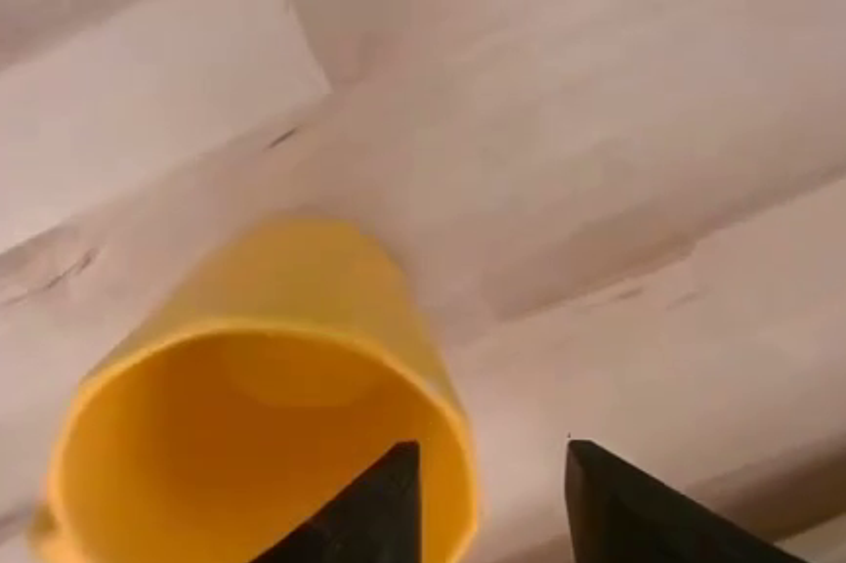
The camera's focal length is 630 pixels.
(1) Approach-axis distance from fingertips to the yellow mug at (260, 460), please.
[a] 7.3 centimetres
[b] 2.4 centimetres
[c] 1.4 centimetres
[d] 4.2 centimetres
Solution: a
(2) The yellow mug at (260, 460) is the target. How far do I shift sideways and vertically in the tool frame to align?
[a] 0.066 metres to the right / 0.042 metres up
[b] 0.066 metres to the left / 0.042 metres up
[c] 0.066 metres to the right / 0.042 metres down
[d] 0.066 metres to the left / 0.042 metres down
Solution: d
